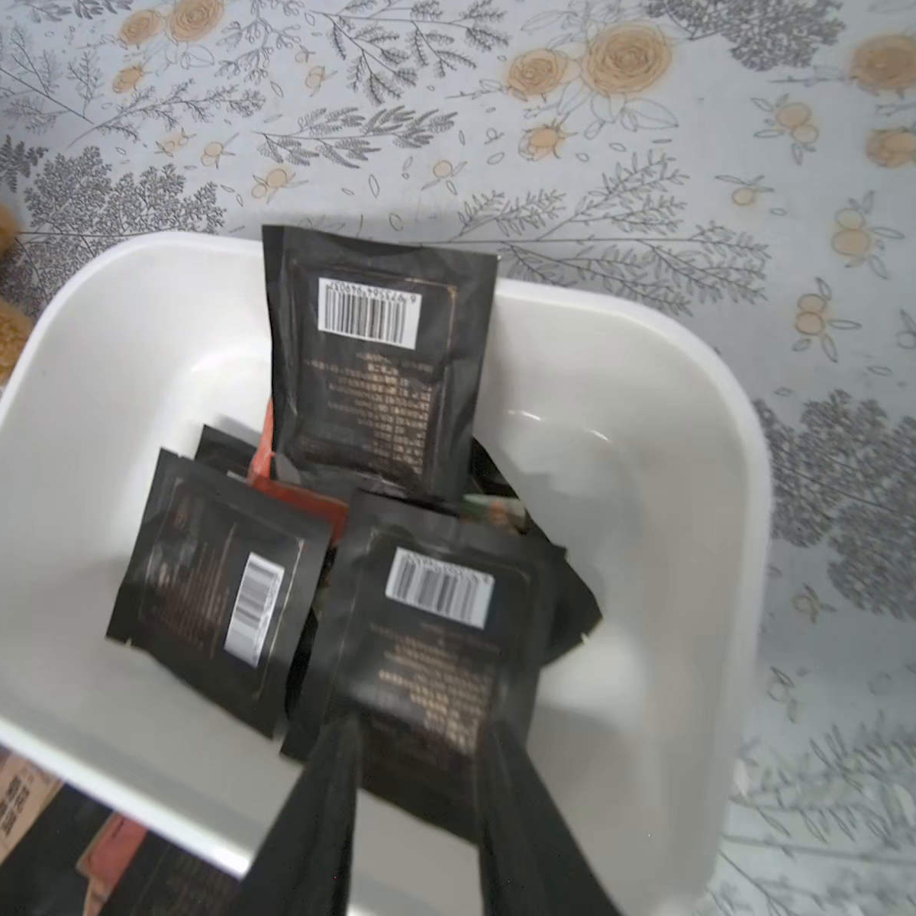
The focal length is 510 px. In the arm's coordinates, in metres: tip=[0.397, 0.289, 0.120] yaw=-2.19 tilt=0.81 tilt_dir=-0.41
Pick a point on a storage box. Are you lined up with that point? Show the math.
Storage box: at (49, 475)
Going straight down, the gripper lands at: (468, 707)
Gap right in the picture ≈ -0.158 m
Gap up in the picture ≈ 0.074 m
Picture right, in the arm's axes = (cos(yaw), sin(yaw)) = (cos(-2.19), sin(-2.19)) = (-0.580, -0.814)
Picture up, in the arm's axes = (-sin(yaw), cos(yaw)) = (0.814, -0.580)
Move = gap right × picture right + gap up × picture up = -0.158 × (-0.580, -0.814) + 0.074 × (0.814, -0.580) = (0.152, 0.086) m
New position = tip + move = (0.397, 0.289) + (0.152, 0.086) = (0.549, 0.375) m
Length of the move = √(0.152² + 0.086²) = 0.175 m
Lined up (within 0.02 m)? 0.175 ≥ 0.02, so no
